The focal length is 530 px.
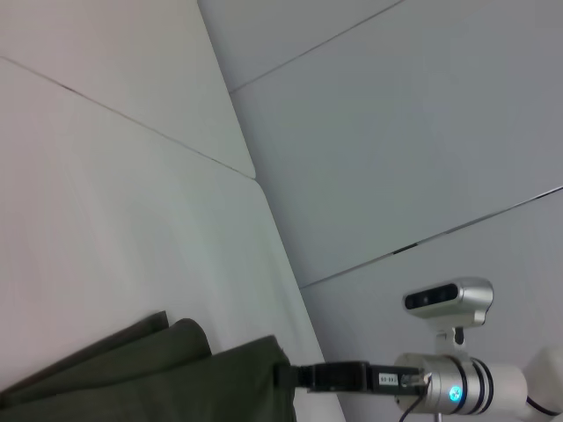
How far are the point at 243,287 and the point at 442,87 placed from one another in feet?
1.51

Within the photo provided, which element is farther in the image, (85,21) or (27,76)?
(85,21)

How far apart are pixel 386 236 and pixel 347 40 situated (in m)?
0.34

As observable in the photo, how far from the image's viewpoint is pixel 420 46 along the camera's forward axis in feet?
2.84

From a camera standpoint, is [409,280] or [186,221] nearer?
[186,221]

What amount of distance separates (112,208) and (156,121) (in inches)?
7.47

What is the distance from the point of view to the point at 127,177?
0.51 meters

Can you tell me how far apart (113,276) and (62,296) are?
0.06 metres

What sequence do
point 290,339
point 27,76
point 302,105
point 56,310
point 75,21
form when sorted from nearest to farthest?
point 56,310 < point 27,76 < point 75,21 < point 290,339 < point 302,105

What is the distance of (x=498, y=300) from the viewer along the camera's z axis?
2.624 ft

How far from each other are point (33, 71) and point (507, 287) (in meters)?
0.68

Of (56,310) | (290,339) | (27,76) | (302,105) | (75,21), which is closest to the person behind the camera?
(56,310)

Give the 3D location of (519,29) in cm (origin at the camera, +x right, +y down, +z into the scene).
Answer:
(36.8, -28.0, 81.8)

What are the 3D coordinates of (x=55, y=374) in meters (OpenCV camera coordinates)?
(-0.136, 0.099, 0.335)

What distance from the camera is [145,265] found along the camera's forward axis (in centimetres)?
48.0

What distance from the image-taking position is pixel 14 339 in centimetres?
31.8

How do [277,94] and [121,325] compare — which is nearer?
[121,325]

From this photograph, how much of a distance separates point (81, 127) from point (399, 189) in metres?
0.54

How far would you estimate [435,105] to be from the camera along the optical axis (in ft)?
2.79

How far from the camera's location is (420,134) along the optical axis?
0.85 meters

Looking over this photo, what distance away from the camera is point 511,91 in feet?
2.68

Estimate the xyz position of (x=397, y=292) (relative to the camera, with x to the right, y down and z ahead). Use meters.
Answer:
(0.192, 0.124, 0.847)

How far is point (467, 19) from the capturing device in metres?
0.84
